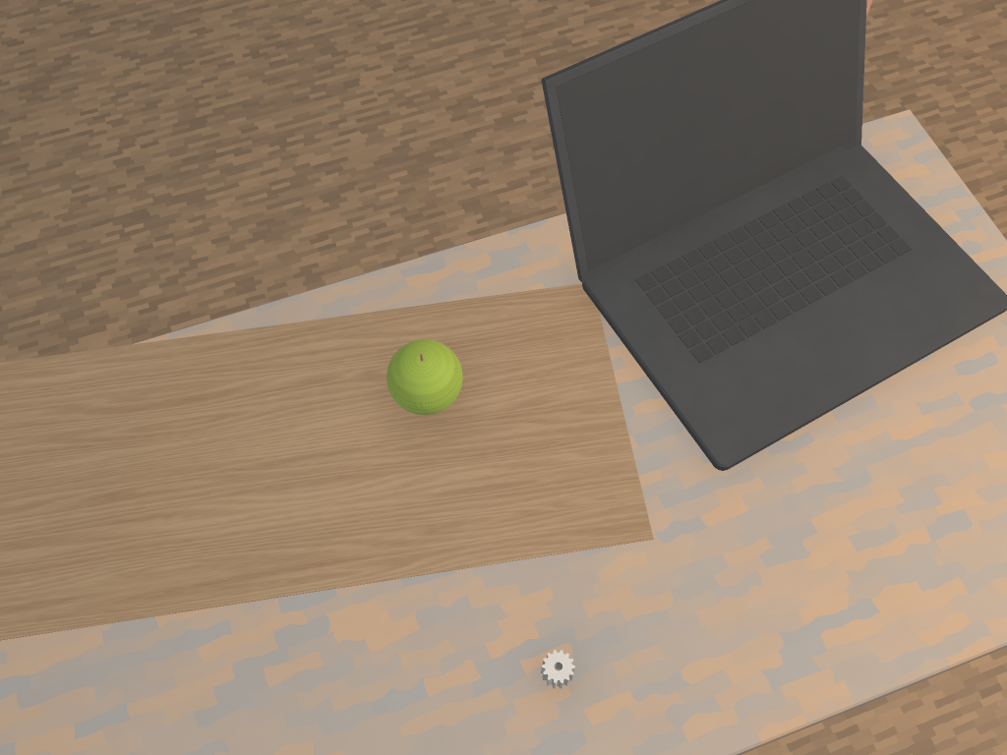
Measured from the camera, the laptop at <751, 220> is 41.6 inches away.
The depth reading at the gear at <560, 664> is 33.0 inches.
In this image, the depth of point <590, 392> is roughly 38.4 inches.
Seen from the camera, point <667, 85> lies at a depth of 37.1 inches.
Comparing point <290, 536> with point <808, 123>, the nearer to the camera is point <290, 536>.
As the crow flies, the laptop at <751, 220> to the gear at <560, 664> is 19.7 inches.
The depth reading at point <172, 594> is 34.8 inches.
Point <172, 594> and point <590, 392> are 16.5 inches apart.
